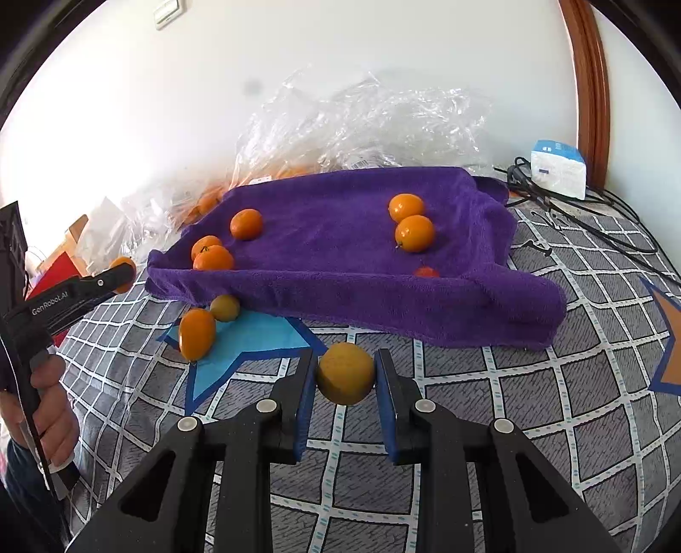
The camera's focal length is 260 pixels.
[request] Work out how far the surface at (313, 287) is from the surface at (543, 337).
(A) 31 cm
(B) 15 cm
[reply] B
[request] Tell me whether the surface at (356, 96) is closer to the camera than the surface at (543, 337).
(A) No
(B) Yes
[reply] A
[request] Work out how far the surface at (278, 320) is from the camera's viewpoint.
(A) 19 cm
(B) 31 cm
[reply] A
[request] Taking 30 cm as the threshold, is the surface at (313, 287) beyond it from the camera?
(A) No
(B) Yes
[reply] A
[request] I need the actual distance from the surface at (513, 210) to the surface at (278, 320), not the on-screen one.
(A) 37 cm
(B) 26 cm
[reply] B
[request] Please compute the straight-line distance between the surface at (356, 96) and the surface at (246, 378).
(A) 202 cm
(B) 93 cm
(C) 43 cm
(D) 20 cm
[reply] C
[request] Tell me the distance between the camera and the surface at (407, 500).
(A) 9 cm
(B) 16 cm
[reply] A
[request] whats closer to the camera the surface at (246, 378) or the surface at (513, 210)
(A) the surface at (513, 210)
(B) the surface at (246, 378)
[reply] B
